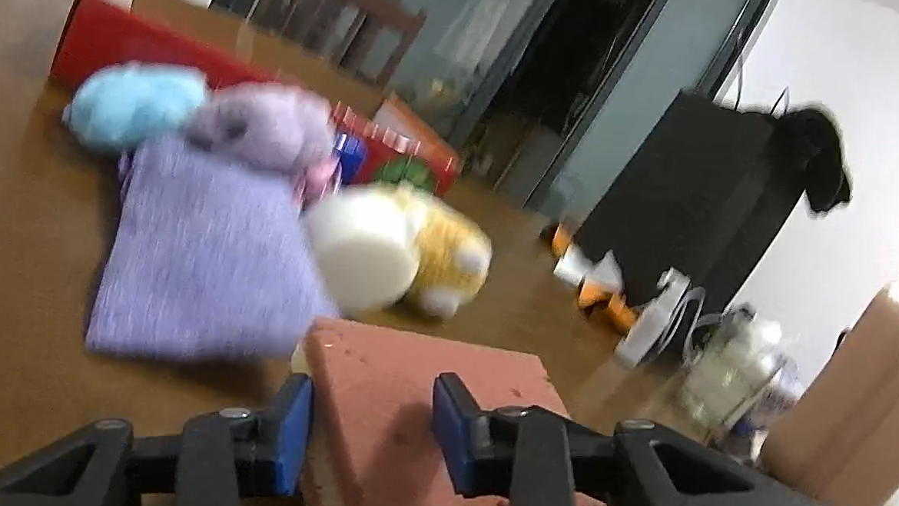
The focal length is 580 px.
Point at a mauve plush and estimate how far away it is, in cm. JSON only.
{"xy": [265, 124], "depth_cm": 27.5}
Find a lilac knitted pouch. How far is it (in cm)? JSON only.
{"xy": [204, 258], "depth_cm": 21.9}
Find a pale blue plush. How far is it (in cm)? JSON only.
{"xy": [134, 104], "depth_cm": 29.2}
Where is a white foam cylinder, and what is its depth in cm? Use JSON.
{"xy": [361, 251], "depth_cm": 27.3}
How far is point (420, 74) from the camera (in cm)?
231.0
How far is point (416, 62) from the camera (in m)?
2.284
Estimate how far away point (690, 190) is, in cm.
70.4
